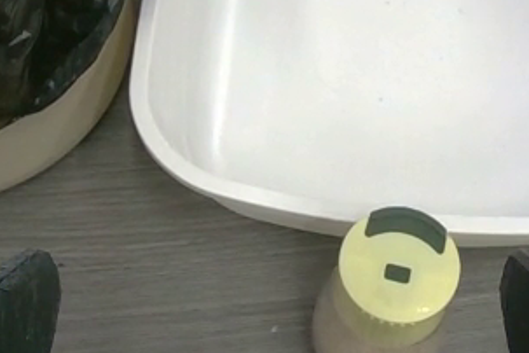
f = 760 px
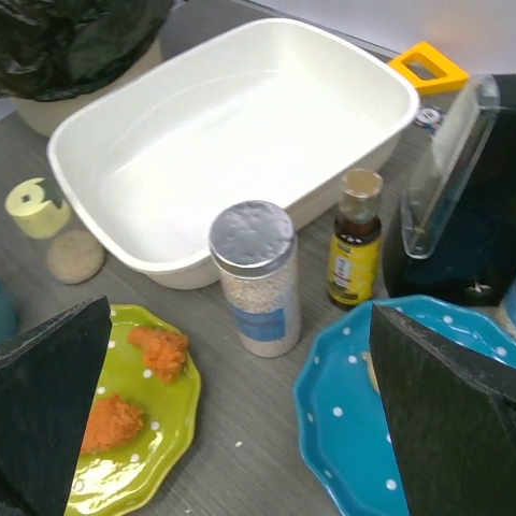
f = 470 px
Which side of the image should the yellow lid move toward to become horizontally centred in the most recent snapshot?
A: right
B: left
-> A
